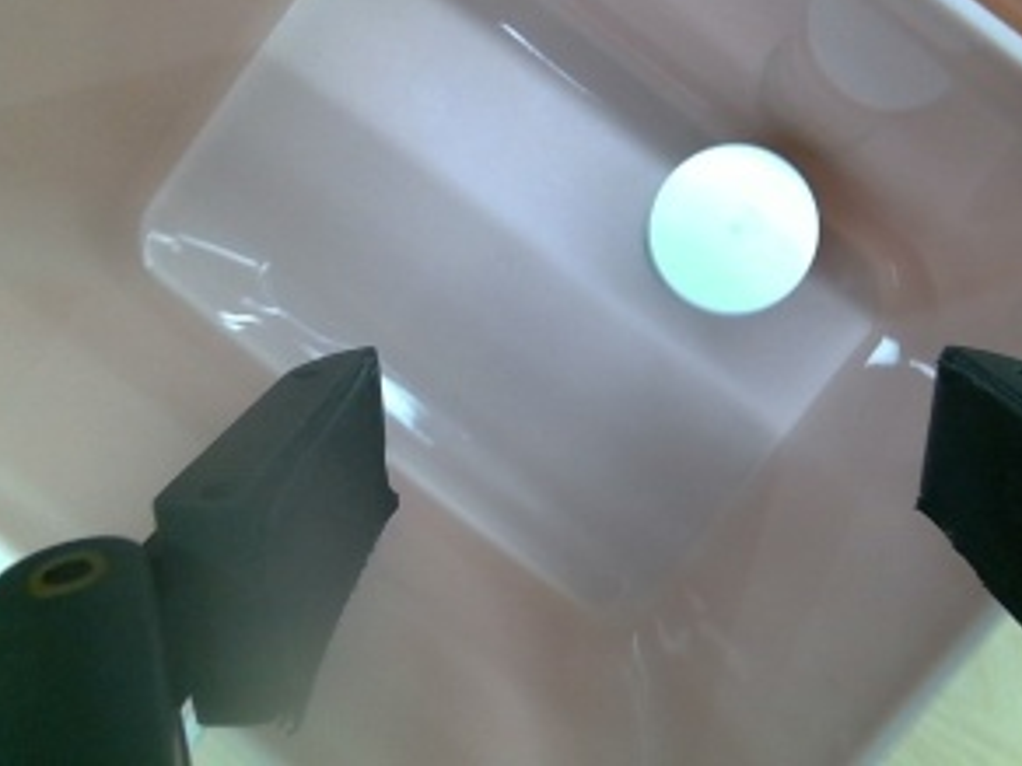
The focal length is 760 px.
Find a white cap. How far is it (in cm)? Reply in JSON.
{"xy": [729, 232], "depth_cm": 17.9}
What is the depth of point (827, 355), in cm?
23.5
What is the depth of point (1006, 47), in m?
0.115
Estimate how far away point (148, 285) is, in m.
0.239
